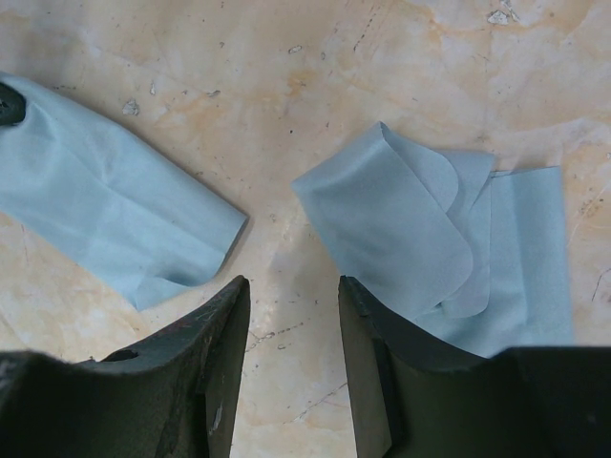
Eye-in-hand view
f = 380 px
How much is the distance from the spot at pixel (418, 262) to the spot at pixel (358, 407)?
[A] 7 cm
[B] 14 cm
Answer: A
I'd like to know the distance between the spot at pixel (354, 223) and the spot at pixel (285, 319).
[A] 3 cm
[B] 8 cm
[C] 4 cm
[D] 6 cm
Answer: D
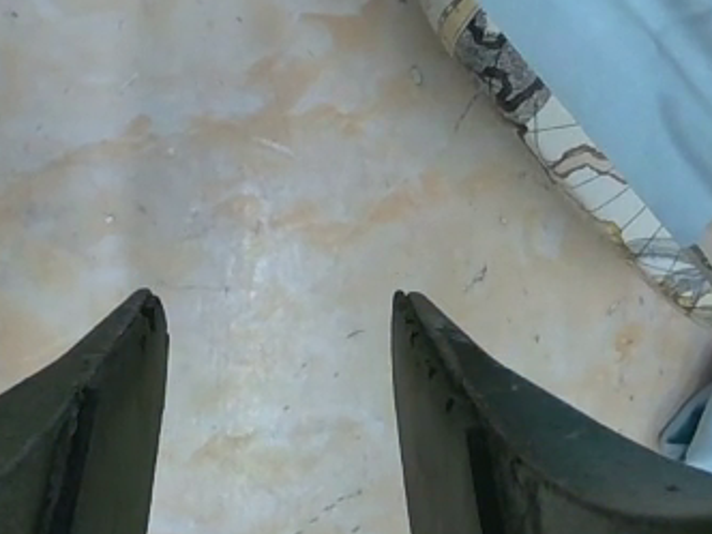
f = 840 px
How much is the distance from the spot at pixel (509, 256) to the spot at pixel (417, 181)?
[A] 4 cm
[B] 2 cm
Answer: A
I'd like to know the distance between the spot at pixel (524, 69) and the spot at pixel (436, 320).
[A] 12 cm
[B] 3 cm
[C] 6 cm
Answer: A
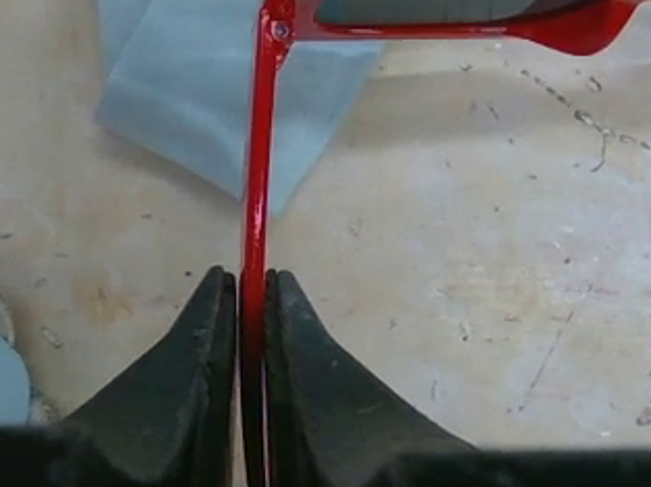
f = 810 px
How much is the distance from the spot at pixel (285, 156) to the spot at pixel (212, 434)?
[A] 6 cm
[B] 15 cm
[C] 4 cm
[D] 9 cm
Answer: D
I'd like to know the distance between the spot at pixel (50, 291) and the spot at pixel (612, 357).
[A] 13 cm
[B] 23 cm
[C] 41 cm
Answer: A
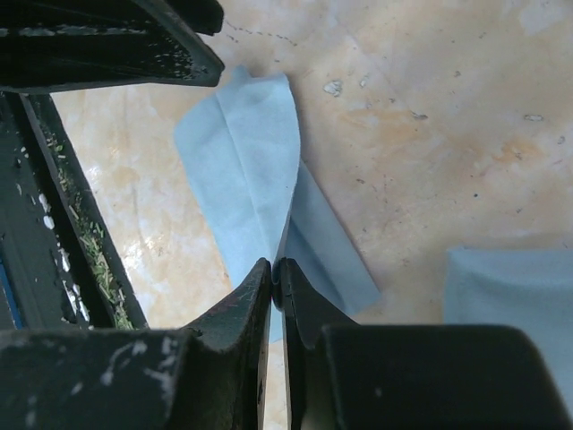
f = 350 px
How much is the distance from the spot at pixel (139, 317) to the spot at pixel (363, 227)?
[A] 28 cm
[B] 16 cm
[C] 10 cm
[D] 6 cm
Answer: B
I'd like to know the distance between the spot at pixel (250, 112) and the spot at pixel (333, 190).
[A] 12 cm
[B] 6 cm
Answer: B
